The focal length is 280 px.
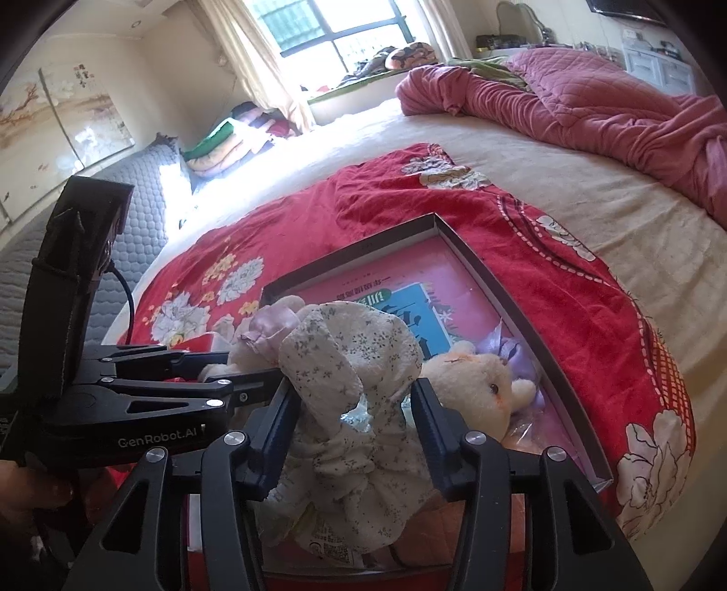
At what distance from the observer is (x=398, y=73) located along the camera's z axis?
2.025m

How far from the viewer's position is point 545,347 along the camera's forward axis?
149mm

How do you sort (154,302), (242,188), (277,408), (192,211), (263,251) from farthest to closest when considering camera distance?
(192,211) > (242,188) > (154,302) > (263,251) > (277,408)

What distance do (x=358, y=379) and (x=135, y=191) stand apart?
158.1cm

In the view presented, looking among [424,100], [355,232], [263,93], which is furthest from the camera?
[263,93]

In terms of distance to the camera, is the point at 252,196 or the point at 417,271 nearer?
the point at 417,271

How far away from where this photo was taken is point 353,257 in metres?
0.321

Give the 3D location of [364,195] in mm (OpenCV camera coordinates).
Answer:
(9, -186, 426)

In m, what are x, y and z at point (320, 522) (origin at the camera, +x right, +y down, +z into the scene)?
(-0.022, 0.120, 0.125)

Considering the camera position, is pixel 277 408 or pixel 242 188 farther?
pixel 242 188

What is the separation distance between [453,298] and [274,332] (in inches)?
6.23

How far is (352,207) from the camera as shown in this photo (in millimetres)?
430

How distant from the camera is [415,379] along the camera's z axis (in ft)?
0.385

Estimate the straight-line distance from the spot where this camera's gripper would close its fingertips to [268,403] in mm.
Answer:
61

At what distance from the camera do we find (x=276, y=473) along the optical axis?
77mm

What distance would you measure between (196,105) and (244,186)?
2053mm

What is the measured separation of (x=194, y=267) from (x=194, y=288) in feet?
0.229

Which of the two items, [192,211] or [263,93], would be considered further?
[263,93]

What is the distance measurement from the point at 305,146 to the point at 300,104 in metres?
1.426

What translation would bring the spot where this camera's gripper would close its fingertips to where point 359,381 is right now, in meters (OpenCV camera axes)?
(-0.001, -0.011, -0.027)

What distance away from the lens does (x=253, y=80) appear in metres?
1.760

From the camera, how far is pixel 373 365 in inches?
4.43

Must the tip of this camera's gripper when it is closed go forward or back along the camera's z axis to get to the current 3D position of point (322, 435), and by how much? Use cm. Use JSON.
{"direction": "back", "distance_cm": 2.2}

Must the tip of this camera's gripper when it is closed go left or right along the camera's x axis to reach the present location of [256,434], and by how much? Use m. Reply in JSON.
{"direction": "left", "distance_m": 0.034}

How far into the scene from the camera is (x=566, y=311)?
183mm

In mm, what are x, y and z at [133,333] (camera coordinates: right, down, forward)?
(-542, 53, 516)

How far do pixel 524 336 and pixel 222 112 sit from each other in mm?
3025
